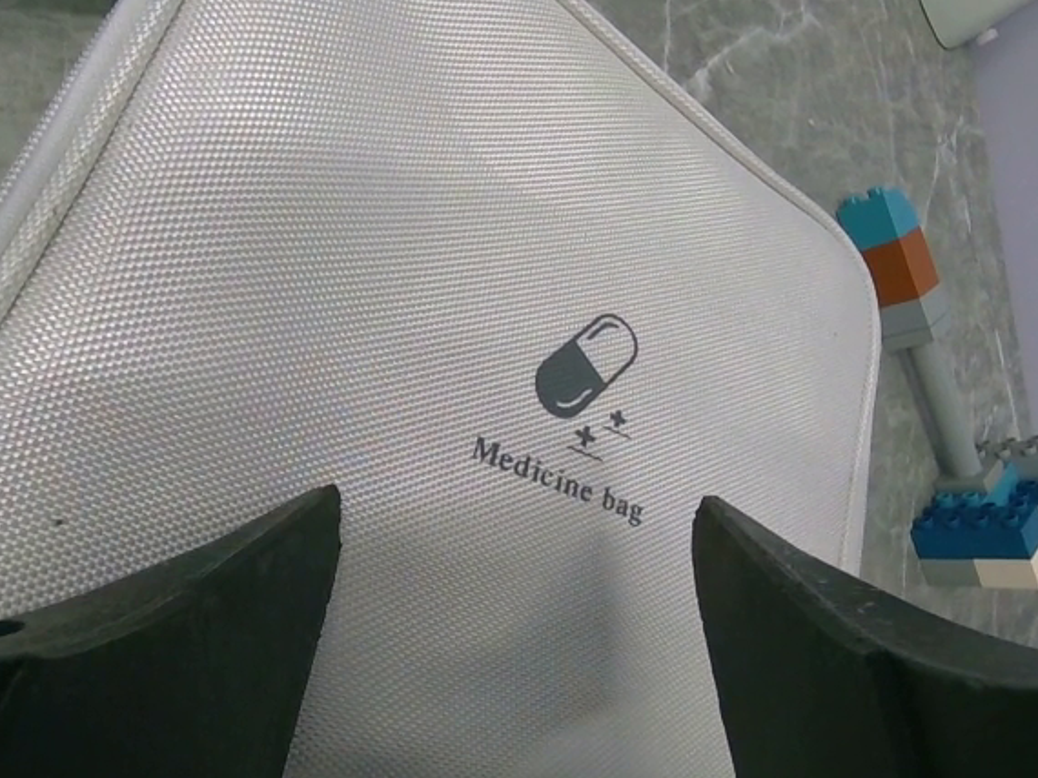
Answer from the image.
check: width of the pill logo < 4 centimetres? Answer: yes
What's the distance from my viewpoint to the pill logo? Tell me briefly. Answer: The estimated depth of the pill logo from the camera is 18.8 centimetres.
